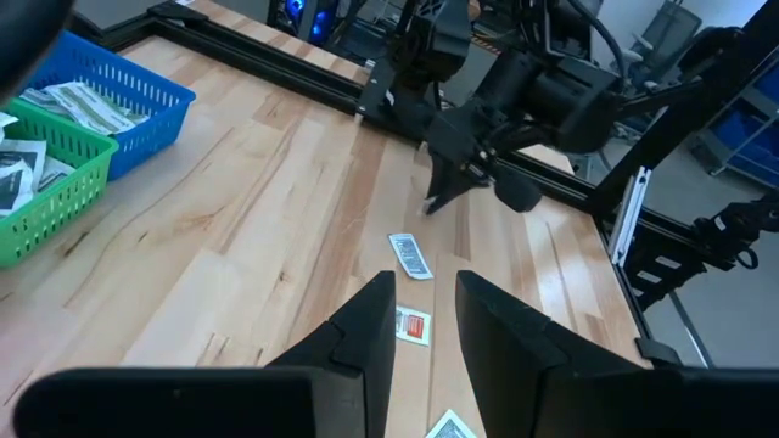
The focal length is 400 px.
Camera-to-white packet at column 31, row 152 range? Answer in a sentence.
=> The distance between the lens and the white packet at column 31, row 152 is 0.306 m.
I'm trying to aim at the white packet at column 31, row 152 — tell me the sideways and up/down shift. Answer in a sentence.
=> The horizontal and vertical correction to target the white packet at column 31, row 152 is 0.295 m to the left and 0.003 m up.
